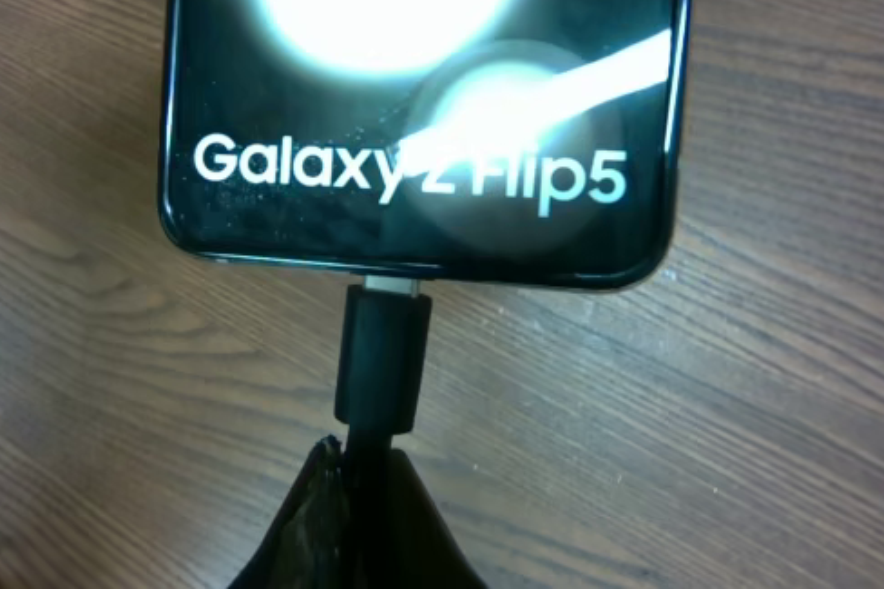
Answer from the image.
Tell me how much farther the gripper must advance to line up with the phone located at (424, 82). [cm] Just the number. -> 0.6
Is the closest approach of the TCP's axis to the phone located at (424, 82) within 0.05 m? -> no
